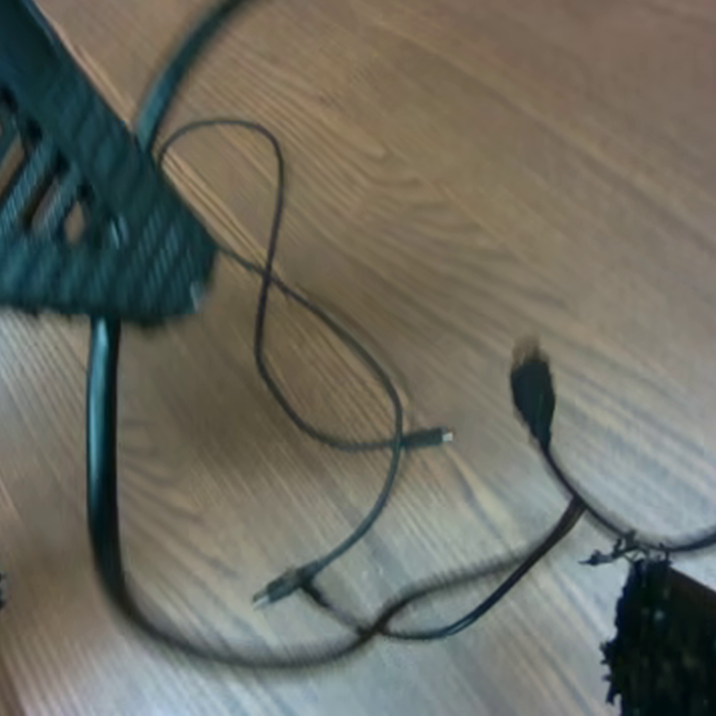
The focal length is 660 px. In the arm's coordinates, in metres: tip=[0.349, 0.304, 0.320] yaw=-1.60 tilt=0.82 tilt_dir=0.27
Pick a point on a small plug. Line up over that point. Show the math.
Small plug: at (529, 373)
Where the gripper would land: (475, 586)
Gap right in the image ≈ 0.043 m
Gap up in the image ≈ 0.129 m
Image right, in the arm's axes = (cos(yaw), sin(yaw)) = (cos(-1.60), sin(-1.60)) = (-0.029, -1.000)
Image up, in the arm's axes = (-sin(yaw), cos(yaw)) = (1.000, -0.029)
Move = gap right × image right + gap up × image up = 0.043 × (-0.029, -1.000) + 0.129 × (1.000, -0.029) = (0.128, -0.047) m
Goal = tip + move = (0.349, 0.304) + (0.128, -0.047) = (0.477, 0.257) m
Length of the move = √(0.128² + (-0.047)²) = 0.136 m
Lined up before moving (within 0.02 m)? 0.136 ≥ 0.02, so no
